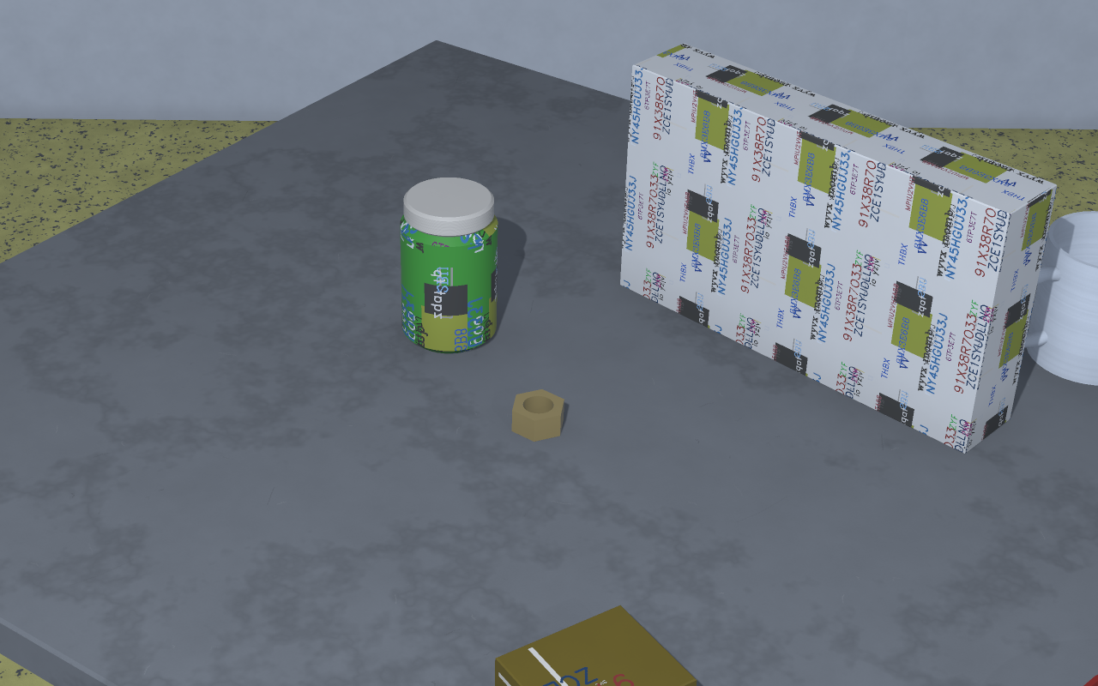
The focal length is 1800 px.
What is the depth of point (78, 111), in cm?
322.5
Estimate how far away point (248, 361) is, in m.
1.248
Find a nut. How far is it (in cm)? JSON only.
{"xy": [538, 415], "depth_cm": 117.3}
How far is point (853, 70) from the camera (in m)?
3.230
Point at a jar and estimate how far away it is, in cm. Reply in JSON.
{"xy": [449, 265], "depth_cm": 121.7}
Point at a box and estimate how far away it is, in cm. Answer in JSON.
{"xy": [833, 241], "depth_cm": 118.6}
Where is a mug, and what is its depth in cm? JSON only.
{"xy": [1068, 301], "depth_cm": 123.0}
